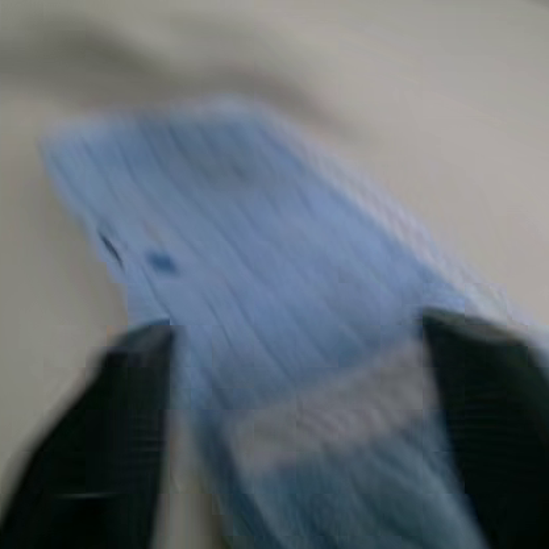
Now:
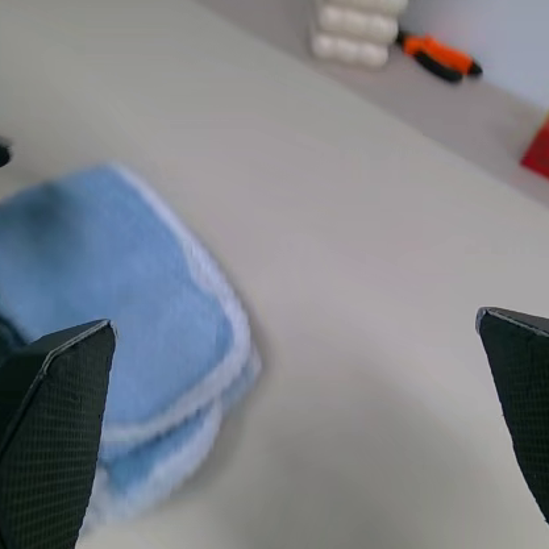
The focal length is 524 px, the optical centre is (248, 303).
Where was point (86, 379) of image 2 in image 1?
on the gripper
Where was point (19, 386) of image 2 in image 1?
on the gripper
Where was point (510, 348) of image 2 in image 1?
on the gripper
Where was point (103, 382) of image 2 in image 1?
on the gripper
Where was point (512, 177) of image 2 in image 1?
out of view
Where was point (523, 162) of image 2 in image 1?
out of view
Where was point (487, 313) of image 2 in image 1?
on the gripper
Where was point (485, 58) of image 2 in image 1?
out of view
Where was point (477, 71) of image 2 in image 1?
out of view
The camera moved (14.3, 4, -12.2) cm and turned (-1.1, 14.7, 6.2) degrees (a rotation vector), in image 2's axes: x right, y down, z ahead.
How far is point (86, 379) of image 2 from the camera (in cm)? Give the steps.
Match in image 1: it moves with the camera, so can't triangulate
Depth: about 8.7 cm
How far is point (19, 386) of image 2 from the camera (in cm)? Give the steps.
Match in image 1: it moves with the camera, so can't triangulate
Depth: about 6.9 cm
